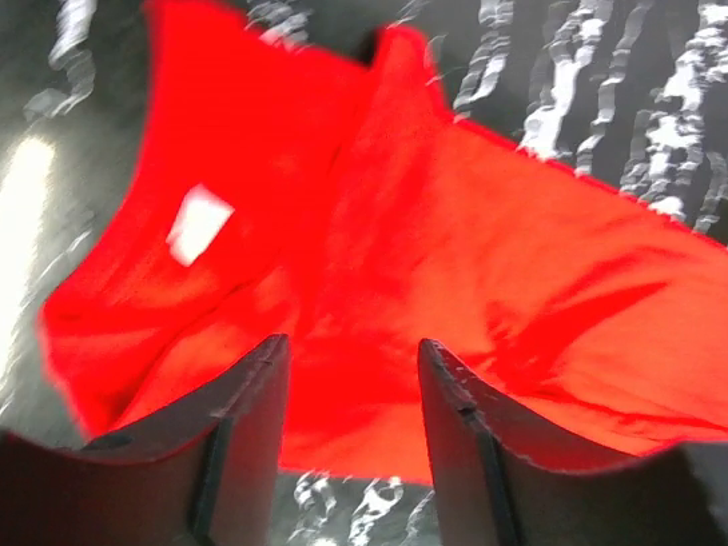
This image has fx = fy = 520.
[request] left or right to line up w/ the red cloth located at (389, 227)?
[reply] Right!
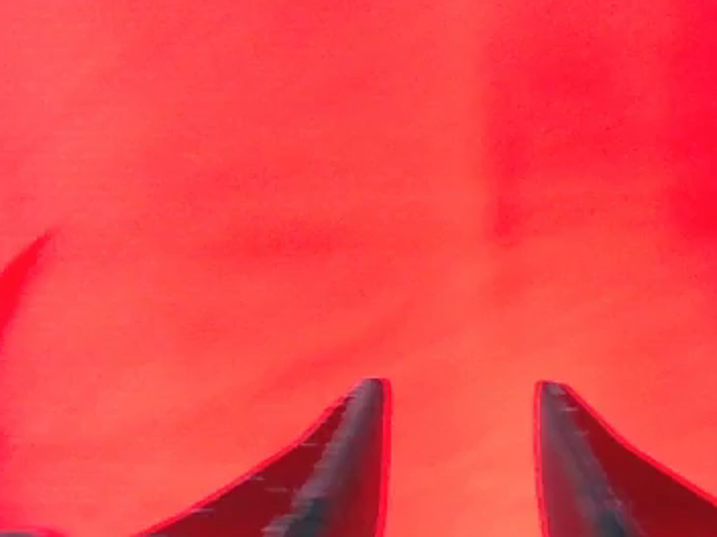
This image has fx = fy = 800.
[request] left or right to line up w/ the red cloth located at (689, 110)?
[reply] Right!
